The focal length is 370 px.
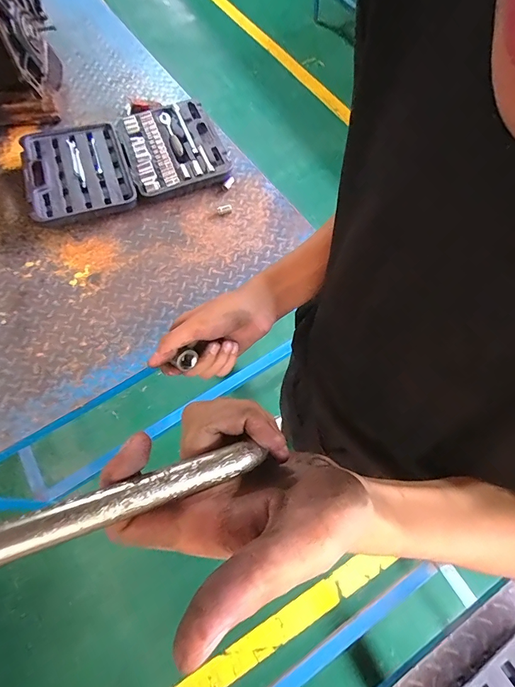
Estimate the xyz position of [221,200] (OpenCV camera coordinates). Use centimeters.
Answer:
(-10.3, -42.4, 111.3)

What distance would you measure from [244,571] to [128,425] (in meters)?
1.609

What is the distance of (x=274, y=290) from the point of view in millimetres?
422

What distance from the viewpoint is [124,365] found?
35.26 inches

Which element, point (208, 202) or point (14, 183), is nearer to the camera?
point (208, 202)

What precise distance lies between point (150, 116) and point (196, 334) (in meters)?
1.219

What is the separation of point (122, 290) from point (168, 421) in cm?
51.1

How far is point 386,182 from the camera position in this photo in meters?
0.282

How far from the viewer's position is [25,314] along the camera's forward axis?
0.992 m

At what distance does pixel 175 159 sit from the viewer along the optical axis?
1166mm

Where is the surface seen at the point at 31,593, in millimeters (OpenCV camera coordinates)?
(-770, 857, 1350)

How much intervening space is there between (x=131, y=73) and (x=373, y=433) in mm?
1751

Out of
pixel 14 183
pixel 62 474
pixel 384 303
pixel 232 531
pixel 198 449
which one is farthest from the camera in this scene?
pixel 62 474

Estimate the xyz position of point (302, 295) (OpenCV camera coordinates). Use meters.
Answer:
(0.055, -0.057, 0.441)

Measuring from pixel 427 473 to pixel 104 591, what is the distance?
139.2 cm

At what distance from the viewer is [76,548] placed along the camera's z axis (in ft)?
4.482

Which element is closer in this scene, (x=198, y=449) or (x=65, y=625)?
(x=198, y=449)

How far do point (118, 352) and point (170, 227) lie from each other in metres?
0.402

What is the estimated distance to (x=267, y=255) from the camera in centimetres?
100.6

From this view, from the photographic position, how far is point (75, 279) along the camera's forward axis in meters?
1.034

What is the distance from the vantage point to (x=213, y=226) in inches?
42.04

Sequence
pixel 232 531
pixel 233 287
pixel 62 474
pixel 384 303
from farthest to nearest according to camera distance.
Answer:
pixel 62 474
pixel 233 287
pixel 384 303
pixel 232 531

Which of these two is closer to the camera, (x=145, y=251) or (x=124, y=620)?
(x=145, y=251)
